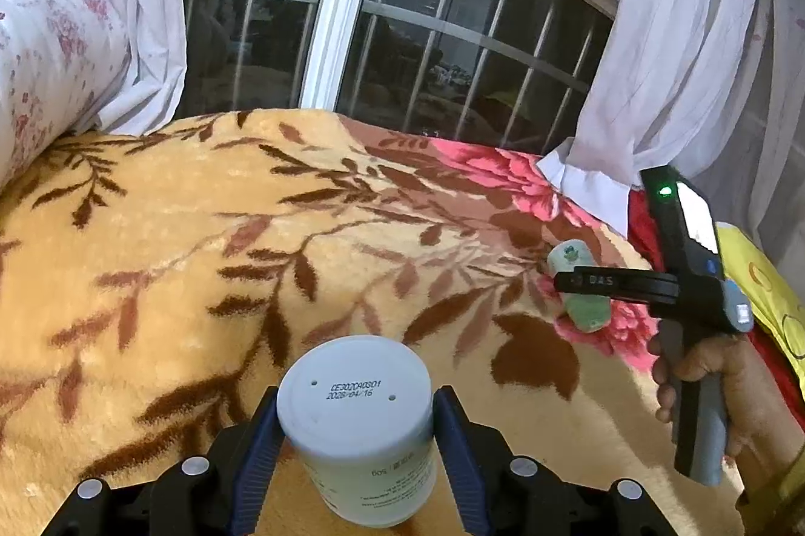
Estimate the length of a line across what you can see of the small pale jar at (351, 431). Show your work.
Actual span ≈ 4.1 cm
Opposite edges: (285, 435), (432, 428)
Span in the image = sqrt((432 - 285)^2 + (435 - 428)^2) = 147 px
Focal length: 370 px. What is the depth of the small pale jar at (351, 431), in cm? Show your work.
Depth = focal length * actual span / span in the image = 370 * 4.1 / 147 = 10.3 cm
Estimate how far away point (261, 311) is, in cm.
23.9
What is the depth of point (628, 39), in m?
0.337
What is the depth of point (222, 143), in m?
0.408
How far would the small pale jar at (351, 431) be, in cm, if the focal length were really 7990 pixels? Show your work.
Depth = focal length * actual span / span in the image = 7990 * 4.1 / 147 = 222.9 cm
